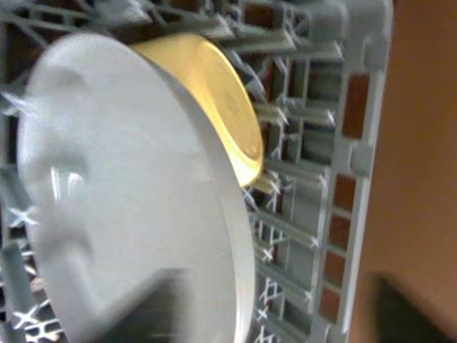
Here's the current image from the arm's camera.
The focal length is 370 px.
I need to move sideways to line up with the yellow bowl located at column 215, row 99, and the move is 0.036 metres to the left.
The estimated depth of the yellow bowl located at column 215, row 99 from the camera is 0.240 metres.
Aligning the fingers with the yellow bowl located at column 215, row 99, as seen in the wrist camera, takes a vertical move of 0.004 metres up.
